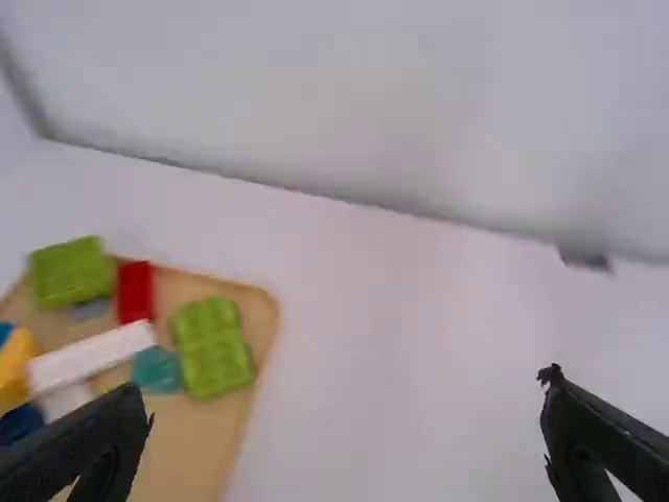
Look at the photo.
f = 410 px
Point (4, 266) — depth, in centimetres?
I'd say 43.4 cm.
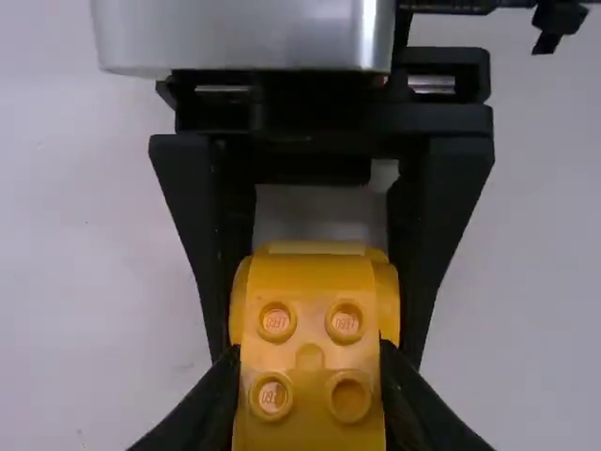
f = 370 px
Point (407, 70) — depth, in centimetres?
I'd say 10.3 cm.
